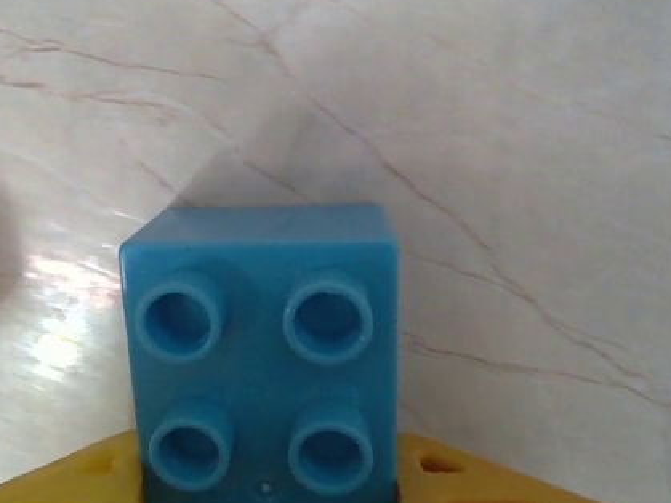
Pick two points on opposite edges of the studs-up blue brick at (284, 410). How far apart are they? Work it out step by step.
Physical size ≈ 3.0 cm
Edge pixels: (136, 410), (394, 410)
Apparent size = 394 − 136 = 258 px
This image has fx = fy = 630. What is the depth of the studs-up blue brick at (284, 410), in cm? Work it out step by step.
Distance = focal length × physical size / apparent size = 630 × 3.0 / 258 = 7.3 cm
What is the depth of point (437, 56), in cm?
8.1
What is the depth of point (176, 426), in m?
0.069
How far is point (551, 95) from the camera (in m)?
0.081
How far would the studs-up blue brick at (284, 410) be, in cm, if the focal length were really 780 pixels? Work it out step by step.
Distance = focal length × physical size / apparent size = 780 × 3.0 / 258 = 9.1 cm
